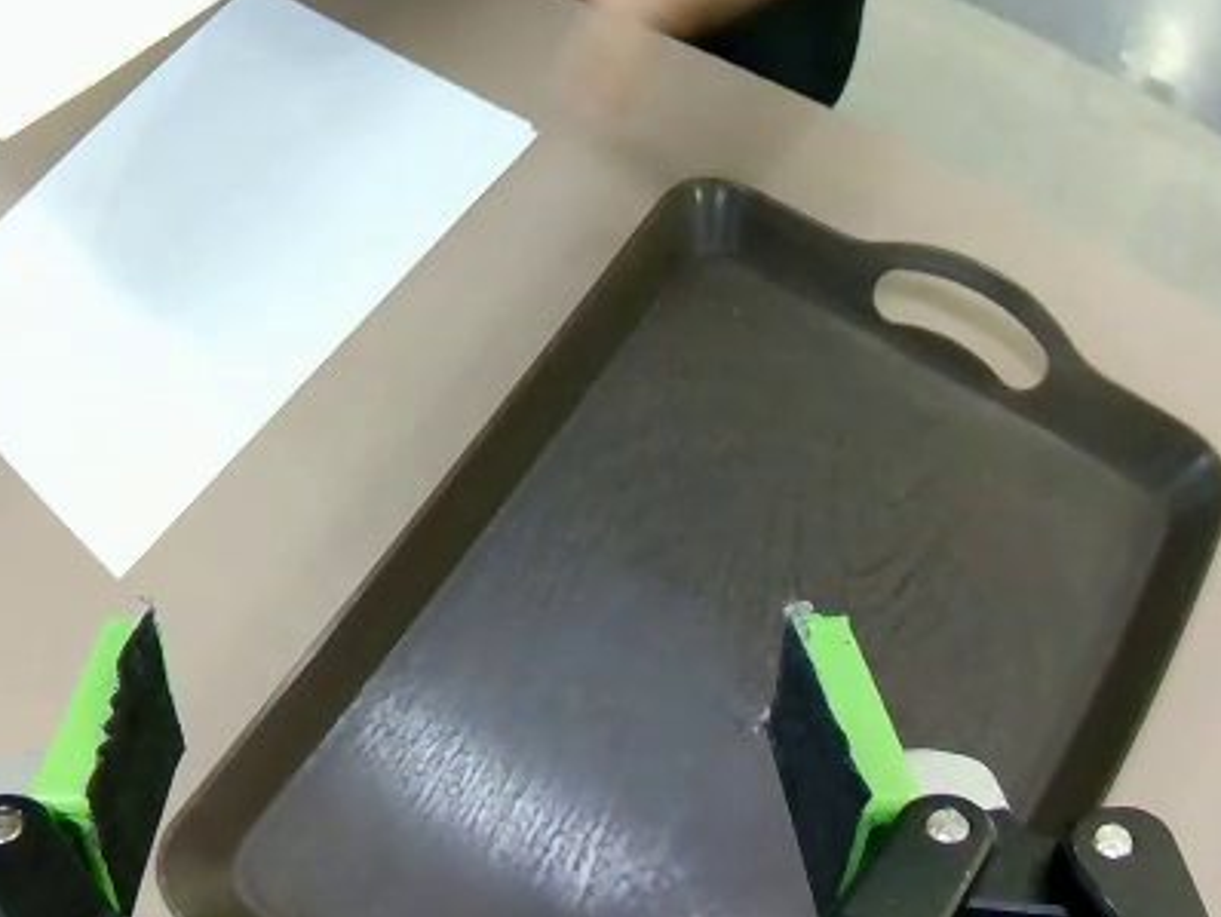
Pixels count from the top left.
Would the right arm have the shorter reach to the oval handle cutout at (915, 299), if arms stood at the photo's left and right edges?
yes
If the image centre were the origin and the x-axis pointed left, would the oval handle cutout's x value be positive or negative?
negative
